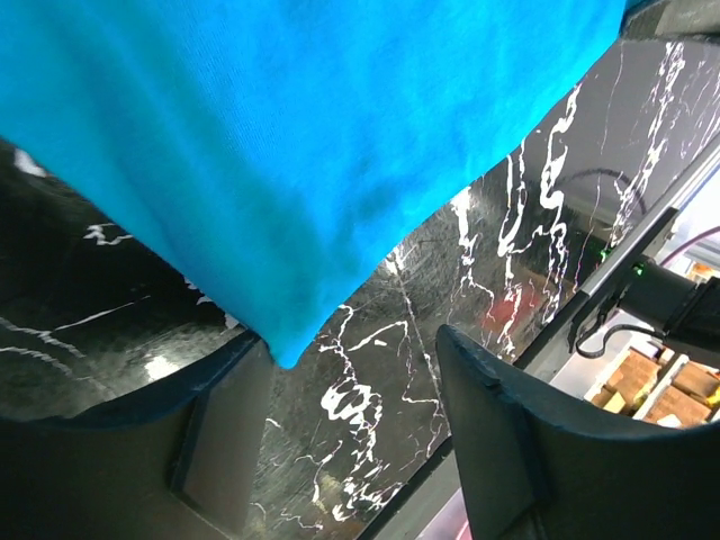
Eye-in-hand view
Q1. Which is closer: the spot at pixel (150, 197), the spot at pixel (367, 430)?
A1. the spot at pixel (150, 197)

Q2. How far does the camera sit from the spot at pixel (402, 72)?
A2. 12.0 centimetres

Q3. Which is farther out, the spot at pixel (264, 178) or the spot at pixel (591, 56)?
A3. the spot at pixel (591, 56)

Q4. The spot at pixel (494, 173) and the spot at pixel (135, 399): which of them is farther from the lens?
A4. the spot at pixel (494, 173)

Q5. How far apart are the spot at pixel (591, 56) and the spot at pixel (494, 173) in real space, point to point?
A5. 5.9 centimetres

